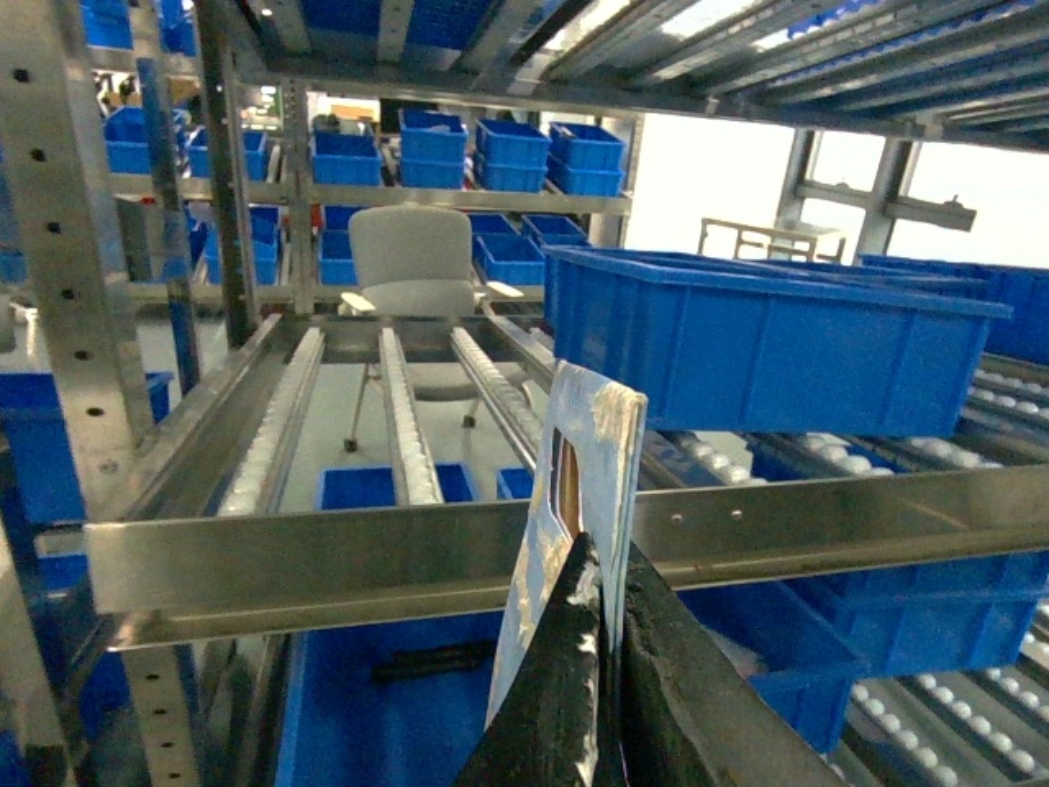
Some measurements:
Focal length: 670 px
Q: Could you tell me whether the blue tray at column 777, row 328 would fit into a gap 430 mm wide? (yes/no)
A: Yes
Q: Looking at this picture, how long is the blue tray at column 777, row 328?
A: 535 mm
